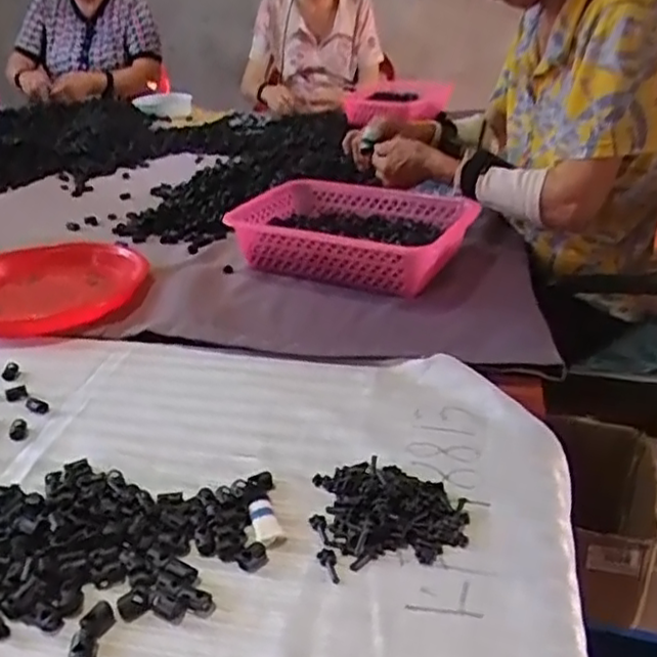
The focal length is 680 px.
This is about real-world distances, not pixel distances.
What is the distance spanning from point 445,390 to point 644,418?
1.283ft

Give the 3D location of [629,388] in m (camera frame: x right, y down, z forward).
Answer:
(0.369, 0.073, 0.830)

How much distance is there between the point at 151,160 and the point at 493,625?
107.1 centimetres

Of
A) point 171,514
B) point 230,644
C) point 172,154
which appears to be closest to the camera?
point 230,644

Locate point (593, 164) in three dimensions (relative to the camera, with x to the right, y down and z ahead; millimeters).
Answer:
(244, -151, 624)

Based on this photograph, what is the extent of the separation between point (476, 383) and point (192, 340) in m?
0.295

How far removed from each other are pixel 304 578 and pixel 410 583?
0.230 ft

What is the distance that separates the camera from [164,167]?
4.005 feet

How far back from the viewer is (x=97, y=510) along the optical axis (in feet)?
1.602

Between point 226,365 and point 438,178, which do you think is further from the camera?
point 438,178

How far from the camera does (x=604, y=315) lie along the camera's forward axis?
78.2 cm

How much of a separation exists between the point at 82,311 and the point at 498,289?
47.0cm

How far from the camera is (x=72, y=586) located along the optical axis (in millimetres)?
441

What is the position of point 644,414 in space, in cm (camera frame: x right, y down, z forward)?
(39.4, 10.8, 84.6)

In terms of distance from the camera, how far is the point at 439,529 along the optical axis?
1.554ft

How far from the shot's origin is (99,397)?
64.3cm

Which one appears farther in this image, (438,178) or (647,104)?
(438,178)

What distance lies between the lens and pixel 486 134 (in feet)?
2.685

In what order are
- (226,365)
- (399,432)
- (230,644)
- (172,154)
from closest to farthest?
(230,644) → (399,432) → (226,365) → (172,154)

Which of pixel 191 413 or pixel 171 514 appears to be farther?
pixel 191 413

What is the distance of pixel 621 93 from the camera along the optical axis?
0.549 m

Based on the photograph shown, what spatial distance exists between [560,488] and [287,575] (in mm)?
210

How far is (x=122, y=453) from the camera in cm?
56.9
